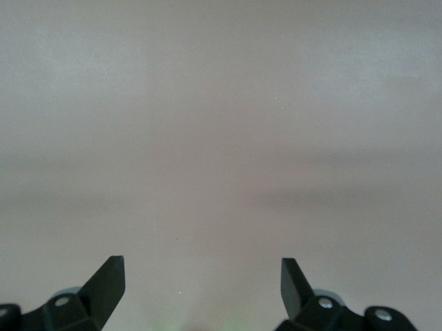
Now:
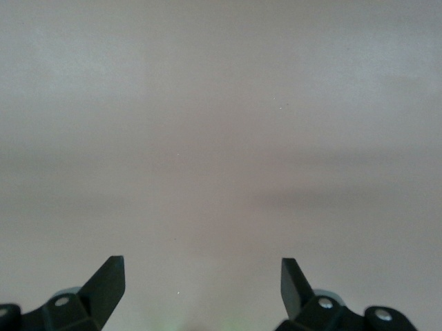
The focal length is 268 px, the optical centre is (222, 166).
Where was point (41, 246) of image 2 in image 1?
[43, 246]
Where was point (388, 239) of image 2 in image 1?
[389, 239]
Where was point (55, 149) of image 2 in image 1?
[57, 149]
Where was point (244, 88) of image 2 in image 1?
[246, 88]
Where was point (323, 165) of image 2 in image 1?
[325, 165]
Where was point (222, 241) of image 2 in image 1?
[224, 240]
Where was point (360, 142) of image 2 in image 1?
[361, 142]
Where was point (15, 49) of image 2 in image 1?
[17, 49]
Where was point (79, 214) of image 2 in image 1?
[80, 214]
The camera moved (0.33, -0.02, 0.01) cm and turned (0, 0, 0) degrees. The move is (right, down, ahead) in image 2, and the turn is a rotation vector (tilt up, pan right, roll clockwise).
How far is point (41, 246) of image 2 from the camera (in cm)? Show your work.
In image 1: (43, 246)
Lens distortion: small
With the camera's turn undone = (43, 246) rotated by (0, 0, 0) degrees = (43, 246)
Disparity in x = 43 - 41 = 2 px, too small to triangulate
Estimated depth ~ 58.7 cm
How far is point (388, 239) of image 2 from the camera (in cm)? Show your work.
In image 1: (389, 239)
Lens distortion: small
With the camera's turn undone = (389, 239) rotated by (0, 0, 0) degrees = (389, 239)
Disparity in x = 389 - 388 = 1 px, too small to triangulate
Estimated depth ~ 59.8 cm
